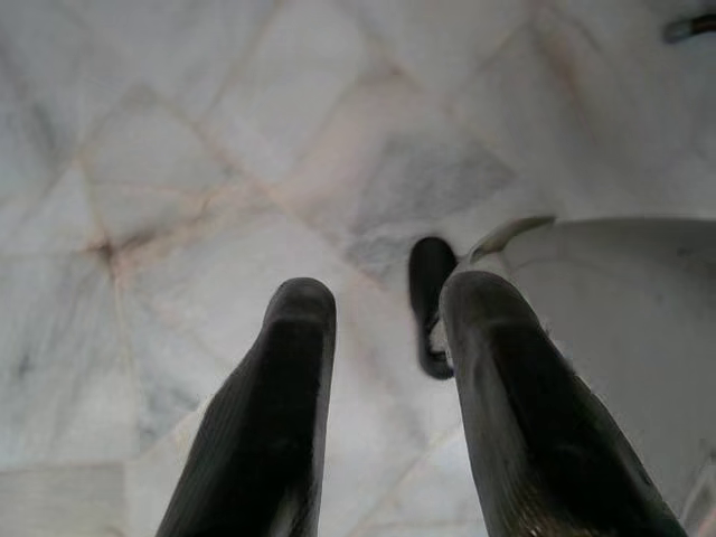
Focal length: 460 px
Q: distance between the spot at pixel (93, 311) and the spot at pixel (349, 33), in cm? ~53.8 cm
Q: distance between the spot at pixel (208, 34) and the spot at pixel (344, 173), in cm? ~27.3 cm
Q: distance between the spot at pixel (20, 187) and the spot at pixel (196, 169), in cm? ~26.1 cm
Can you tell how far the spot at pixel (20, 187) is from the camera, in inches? ~25.8 in
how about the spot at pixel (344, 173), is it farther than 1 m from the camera no
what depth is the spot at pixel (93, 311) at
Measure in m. ~0.659 m
